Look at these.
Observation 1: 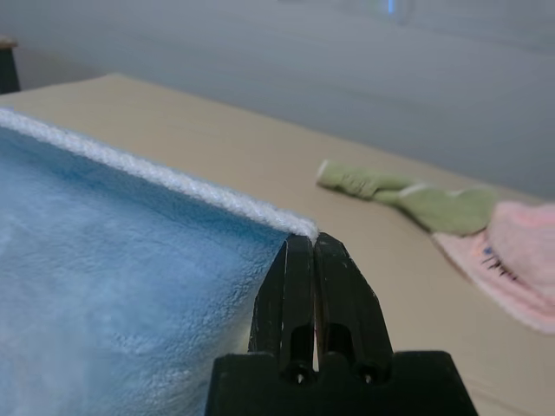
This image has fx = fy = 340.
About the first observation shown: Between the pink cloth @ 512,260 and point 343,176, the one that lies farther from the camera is point 343,176.
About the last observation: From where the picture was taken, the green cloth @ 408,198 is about 569 mm away.
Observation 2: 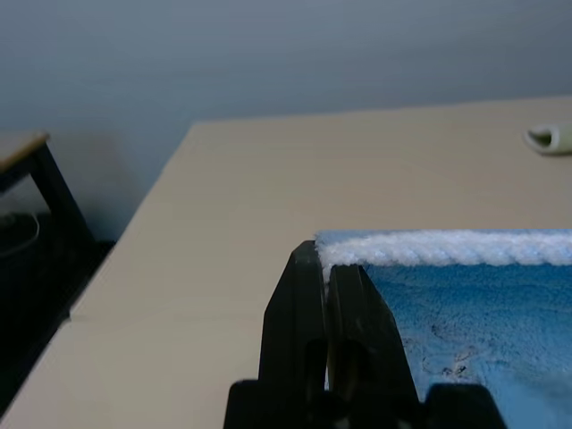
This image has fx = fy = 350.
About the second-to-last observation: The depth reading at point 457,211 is 554 mm.
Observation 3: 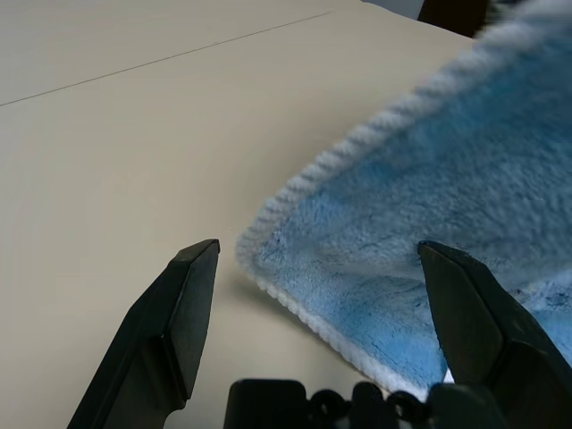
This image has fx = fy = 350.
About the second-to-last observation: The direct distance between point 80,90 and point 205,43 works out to 459 mm.
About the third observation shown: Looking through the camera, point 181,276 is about 94 mm away.
